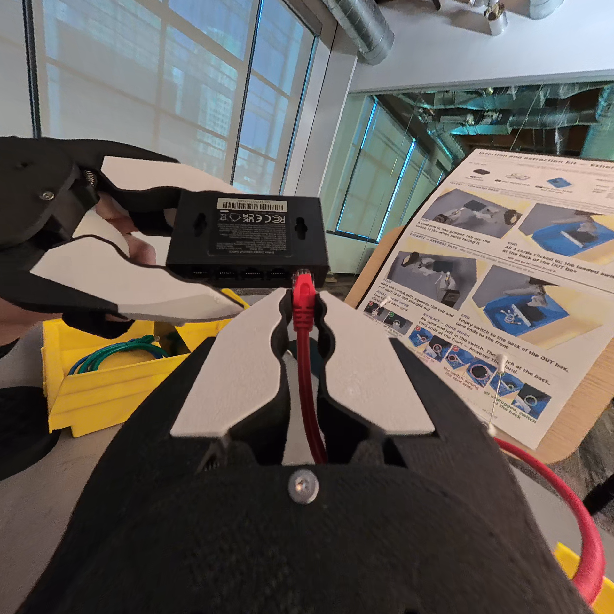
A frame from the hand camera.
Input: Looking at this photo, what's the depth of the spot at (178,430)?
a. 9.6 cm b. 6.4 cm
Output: b
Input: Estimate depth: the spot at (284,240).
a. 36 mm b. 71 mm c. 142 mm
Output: c
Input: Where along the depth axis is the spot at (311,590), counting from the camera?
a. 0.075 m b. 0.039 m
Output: b
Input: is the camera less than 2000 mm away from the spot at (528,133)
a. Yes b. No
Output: b
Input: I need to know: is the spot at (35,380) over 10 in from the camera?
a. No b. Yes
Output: b
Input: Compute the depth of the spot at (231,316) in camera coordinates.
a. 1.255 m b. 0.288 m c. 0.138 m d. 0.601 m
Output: c
